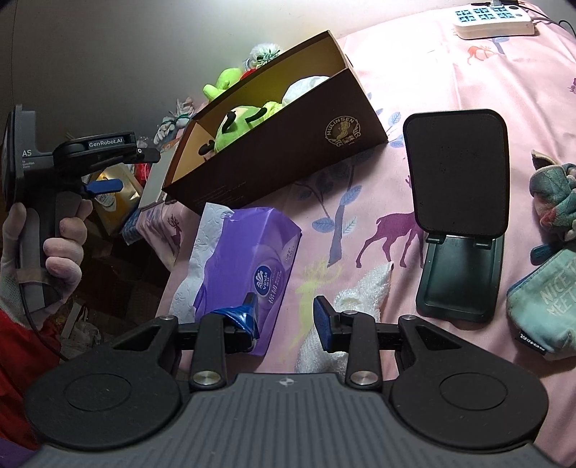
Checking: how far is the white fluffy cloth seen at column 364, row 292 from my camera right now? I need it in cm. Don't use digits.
twenty-two centimetres
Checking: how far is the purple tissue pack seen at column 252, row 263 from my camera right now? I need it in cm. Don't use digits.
twenty-six centimetres
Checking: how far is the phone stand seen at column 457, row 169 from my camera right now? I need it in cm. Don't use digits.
fourteen centimetres
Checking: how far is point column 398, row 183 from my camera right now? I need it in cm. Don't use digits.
twenty-seven centimetres
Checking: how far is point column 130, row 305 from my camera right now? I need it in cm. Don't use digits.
two hundred twenty-two centimetres
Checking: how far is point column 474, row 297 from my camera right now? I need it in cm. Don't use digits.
seventeen centimetres
